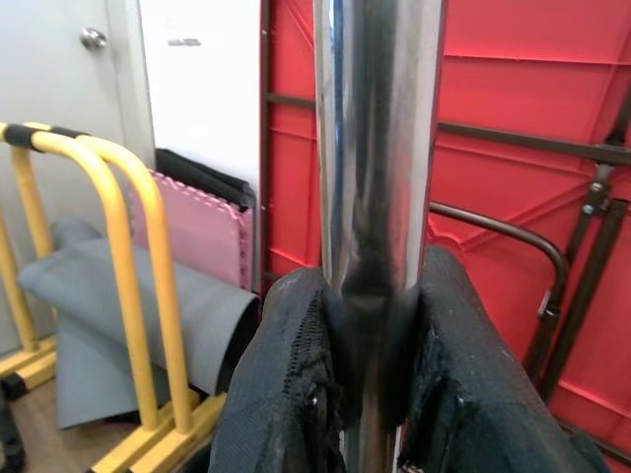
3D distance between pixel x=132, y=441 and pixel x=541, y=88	1120 mm
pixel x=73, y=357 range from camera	1034 mm
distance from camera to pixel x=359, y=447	83 mm
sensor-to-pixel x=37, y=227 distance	1085 mm
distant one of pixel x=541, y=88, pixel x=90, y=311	pixel x=90, y=311
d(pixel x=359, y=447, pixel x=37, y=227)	1258 mm
